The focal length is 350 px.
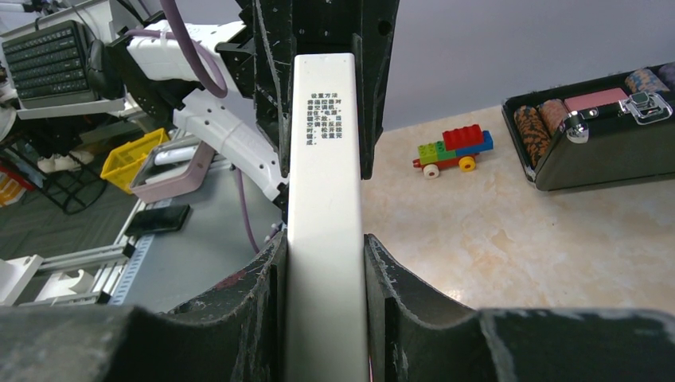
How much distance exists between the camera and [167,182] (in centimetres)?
84.8

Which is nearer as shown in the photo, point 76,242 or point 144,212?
point 144,212

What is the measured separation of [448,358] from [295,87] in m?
0.132

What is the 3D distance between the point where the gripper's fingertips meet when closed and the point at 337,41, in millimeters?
121

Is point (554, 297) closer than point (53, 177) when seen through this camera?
Yes

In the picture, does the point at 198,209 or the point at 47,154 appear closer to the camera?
the point at 198,209

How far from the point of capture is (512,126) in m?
0.630

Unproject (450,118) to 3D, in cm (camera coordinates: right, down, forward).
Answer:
(24.3, -16.0, 73.9)

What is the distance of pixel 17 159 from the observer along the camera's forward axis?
2736 mm

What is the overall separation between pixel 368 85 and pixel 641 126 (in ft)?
1.016

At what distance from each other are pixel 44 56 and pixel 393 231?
2.560ft

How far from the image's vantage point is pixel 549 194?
21.37 inches

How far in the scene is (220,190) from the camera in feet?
2.736

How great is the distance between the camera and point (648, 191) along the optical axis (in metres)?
0.493

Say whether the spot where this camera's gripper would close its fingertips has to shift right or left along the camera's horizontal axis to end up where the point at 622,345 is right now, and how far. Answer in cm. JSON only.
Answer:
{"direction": "right", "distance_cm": 3.1}

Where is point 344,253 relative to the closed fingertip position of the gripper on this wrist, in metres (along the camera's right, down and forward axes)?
(0.006, 0.001, -0.027)

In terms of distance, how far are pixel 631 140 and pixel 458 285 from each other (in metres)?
0.271

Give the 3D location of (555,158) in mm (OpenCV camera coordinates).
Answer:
(264, -42, 413)

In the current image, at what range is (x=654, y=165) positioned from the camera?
43.1 cm

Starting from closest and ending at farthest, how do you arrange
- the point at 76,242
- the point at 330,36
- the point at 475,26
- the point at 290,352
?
the point at 290,352 < the point at 330,36 < the point at 475,26 < the point at 76,242

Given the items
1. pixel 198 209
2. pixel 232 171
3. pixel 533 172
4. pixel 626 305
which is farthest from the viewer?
pixel 232 171

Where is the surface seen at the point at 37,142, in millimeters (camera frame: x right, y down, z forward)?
(-2264, -382, 2567)

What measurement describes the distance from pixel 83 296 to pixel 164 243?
18.1 centimetres

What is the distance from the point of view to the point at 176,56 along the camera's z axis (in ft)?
1.306

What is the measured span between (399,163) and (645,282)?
0.415 meters

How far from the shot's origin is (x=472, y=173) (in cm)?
62.2

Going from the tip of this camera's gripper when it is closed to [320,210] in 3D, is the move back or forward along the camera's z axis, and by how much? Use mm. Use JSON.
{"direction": "back", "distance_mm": 20}
